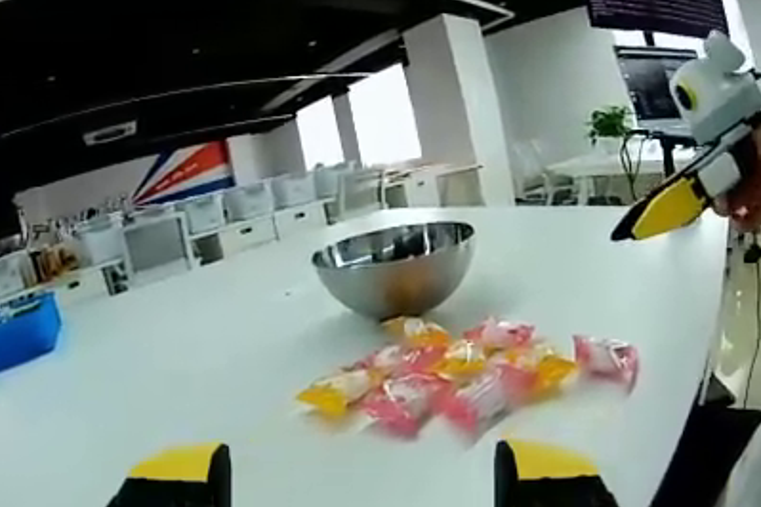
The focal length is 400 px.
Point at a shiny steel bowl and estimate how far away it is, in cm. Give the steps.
Position in the image: (393, 271)
Endpoints: (324, 283), (469, 261)
Size in the image = √((469 − 324)² + (283 − 261)²) = 147 px
True size ≈ 15.9 cm
Distance = focal length × true size / size in the image = 400 × 15.9 / 147 = 43.3 cm
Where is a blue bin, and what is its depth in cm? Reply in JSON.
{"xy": [21, 332], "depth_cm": 54.8}
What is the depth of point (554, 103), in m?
4.34
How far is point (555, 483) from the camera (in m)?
0.07
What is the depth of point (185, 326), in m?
0.62
